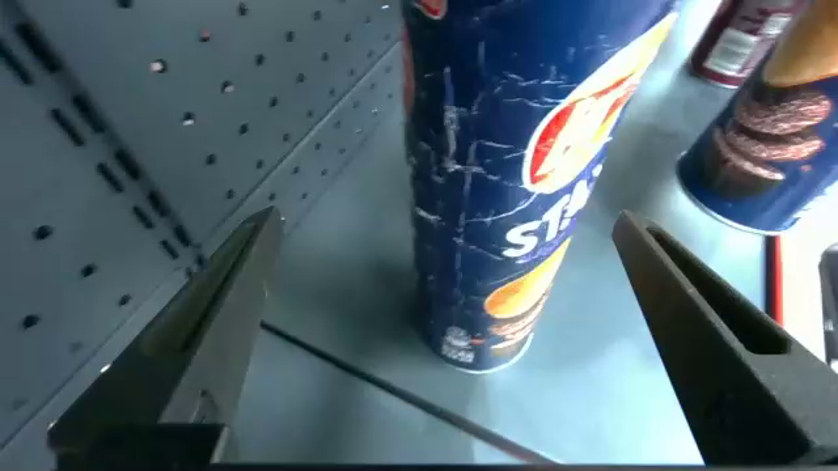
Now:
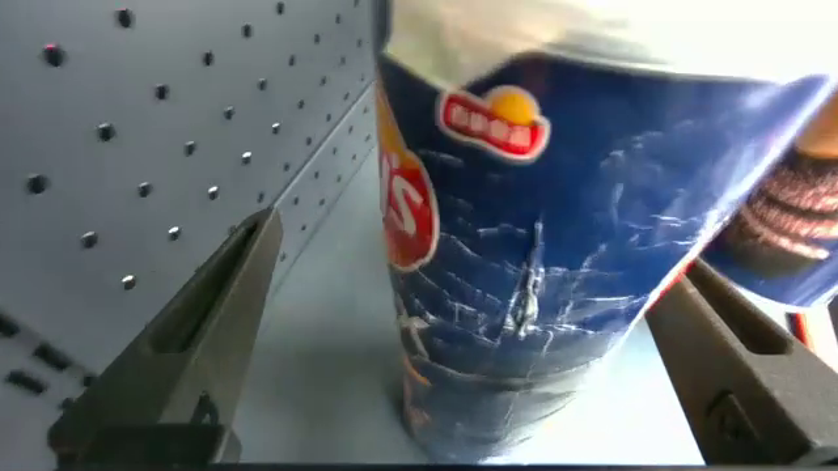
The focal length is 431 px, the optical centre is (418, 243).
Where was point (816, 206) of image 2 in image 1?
[774, 130]
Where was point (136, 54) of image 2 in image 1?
out of view
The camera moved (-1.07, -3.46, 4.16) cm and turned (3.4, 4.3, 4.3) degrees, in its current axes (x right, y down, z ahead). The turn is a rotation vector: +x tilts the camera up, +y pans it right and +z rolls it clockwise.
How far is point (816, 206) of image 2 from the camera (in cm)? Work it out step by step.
Same point in image 1: (774, 130)
Lens distortion: small
With the camera's turn undone = (774, 130) rotated by (-3.4, -4.3, -4.3) degrees = (710, 139)
Shift in x = 710 − 816 = -106 px
Pixels from centre = 710 − 418 = 292 px
Depth = (focal length × move right − pixels from centre × move ahead) ÷ shift = (431 × (-1.07) − 292 × 4.16) ÷ (-106) = (-461.17 − 1214.72) ÷ (-106) = -1675.89 ÷ (-106) = 15.8 cm
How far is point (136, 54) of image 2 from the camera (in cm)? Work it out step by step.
Same point in image 1: out of view, so can't triangulate
Depth ≈ 14.1 cm
